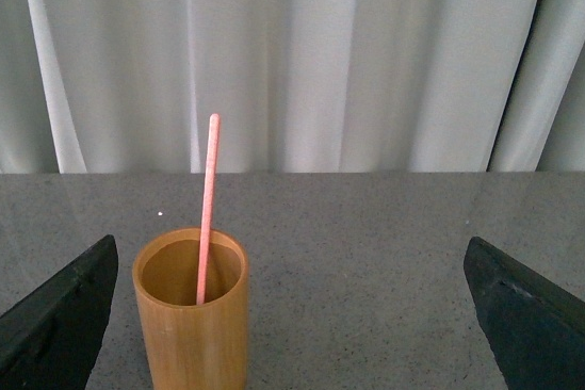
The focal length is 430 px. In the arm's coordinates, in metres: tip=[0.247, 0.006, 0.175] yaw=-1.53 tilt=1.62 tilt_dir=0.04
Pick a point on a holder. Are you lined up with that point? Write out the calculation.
Holder: pixel (192, 323)
Going straight down, the gripper lands: below the picture
Offset right in the picture ≈ -0.048 m
Offset up in the picture ≈ 0.117 m
Picture right, in the arm's axes = (cos(yaw), sin(yaw)) = (cos(-1.53), sin(-1.53)) = (0.041, -0.999)
Picture up, in the arm's axes = (-sin(yaw), cos(yaw)) = (0.999, 0.041)
Move = offset right * picture right + offset up * picture up = -0.048 * (0.041, -0.999) + 0.117 * (0.999, 0.041) = (0.115, 0.053) m
Target = tip + move = (0.247, 0.006) + (0.115, 0.053) = (0.362, 0.059) m
Length of the move = sqrt(0.115^2 + 0.053^2) = 0.127 m
Lined up (within 0.02 m)? 0.127 >= 0.02, so no
